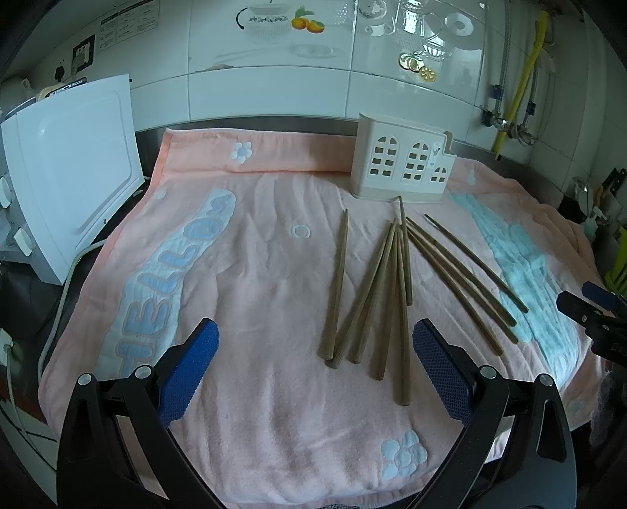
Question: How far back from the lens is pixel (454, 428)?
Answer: 137 millimetres.

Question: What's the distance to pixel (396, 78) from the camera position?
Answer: 393 millimetres.

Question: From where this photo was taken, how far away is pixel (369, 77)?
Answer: 392 millimetres.

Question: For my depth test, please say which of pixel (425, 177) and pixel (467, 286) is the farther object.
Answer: Pixel (425, 177).

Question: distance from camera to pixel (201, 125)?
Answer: 404 millimetres.

